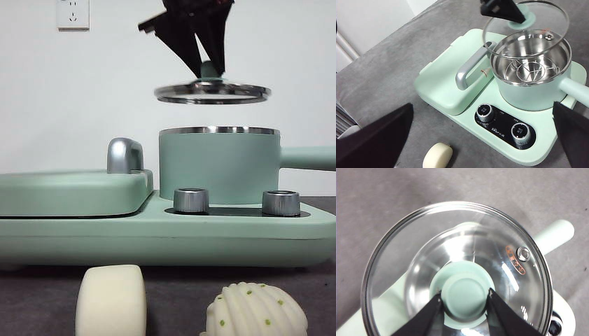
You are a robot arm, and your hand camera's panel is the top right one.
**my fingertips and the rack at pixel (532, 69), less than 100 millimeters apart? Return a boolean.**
false

